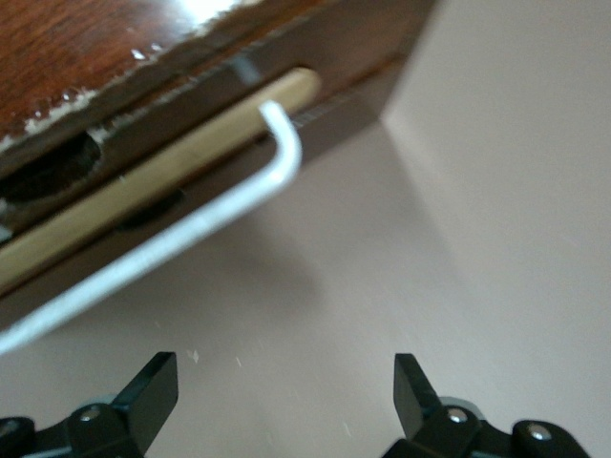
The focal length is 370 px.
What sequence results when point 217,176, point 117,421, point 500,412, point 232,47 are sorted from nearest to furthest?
point 117,421 → point 232,47 → point 217,176 → point 500,412

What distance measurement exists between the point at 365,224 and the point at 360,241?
1.5cm

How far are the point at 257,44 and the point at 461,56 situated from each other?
25.0 centimetres

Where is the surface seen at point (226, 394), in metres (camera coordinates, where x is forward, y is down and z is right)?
(0.292, 0.128, -0.065)

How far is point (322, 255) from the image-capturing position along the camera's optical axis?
0.300 meters

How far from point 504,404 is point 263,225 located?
23.7cm

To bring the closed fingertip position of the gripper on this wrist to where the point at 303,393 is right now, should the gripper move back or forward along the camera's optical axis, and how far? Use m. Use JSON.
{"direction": "forward", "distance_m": 0.127}

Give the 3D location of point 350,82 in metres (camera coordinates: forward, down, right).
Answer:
(0.202, -0.082, 0.023)

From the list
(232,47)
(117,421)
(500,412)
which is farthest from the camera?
(500,412)

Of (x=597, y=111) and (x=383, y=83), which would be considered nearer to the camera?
(x=383, y=83)

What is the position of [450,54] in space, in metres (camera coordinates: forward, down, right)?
(0.313, -0.152, 0.121)

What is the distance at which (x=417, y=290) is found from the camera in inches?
11.67

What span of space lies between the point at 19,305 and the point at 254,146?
17.3 centimetres

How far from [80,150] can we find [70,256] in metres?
0.101

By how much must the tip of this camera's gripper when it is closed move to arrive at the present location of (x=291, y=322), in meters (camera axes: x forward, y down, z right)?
(0.131, 0.009, -0.003)

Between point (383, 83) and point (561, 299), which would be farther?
point (561, 299)

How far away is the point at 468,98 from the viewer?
1.013 feet

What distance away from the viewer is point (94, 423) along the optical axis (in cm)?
10.0

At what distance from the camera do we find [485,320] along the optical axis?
0.963 ft

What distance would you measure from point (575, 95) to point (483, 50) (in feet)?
0.280

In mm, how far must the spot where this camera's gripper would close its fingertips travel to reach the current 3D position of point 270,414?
151

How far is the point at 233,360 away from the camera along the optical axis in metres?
0.294

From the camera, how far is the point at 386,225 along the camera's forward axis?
301 millimetres

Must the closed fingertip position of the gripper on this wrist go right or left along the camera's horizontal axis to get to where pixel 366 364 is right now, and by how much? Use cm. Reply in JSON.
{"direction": "right", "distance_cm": 5.6}

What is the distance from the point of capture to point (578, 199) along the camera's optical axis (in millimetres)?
300

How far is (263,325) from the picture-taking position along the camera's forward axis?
296 mm

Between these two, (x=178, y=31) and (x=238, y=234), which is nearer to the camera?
(x=178, y=31)
